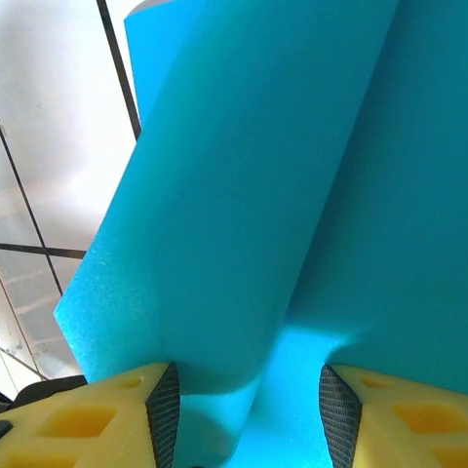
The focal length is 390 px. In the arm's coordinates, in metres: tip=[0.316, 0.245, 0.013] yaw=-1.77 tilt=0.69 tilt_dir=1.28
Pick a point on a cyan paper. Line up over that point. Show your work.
Cyan paper: pixel (325, 195)
Going straight down, the gripper lands at: (254, 380)
Error right in the picture ≈ 0.012 m
Error up in the picture ≈ 0.046 m
Picture right, in the arm's axes = (cos(yaw), sin(yaw)) = (cos(-1.77), sin(-1.77)) = (-0.198, -0.980)
Picture up, in the arm's axes = (-sin(yaw), cos(yaw)) = (0.980, -0.198)
Move = error right · picture right + error up · picture up = 0.012 · (-0.198, -0.980) + 0.046 · (0.980, -0.198) = (0.043, -0.021) m
New position = tip + move = (0.316, 0.245) + (0.043, -0.021) = (0.359, 0.224) m
Length of the move = √(0.043² + (-0.021)²) = 0.048 m
Lined up already (within 0.02 m)? 0.048 ≥ 0.02, so no
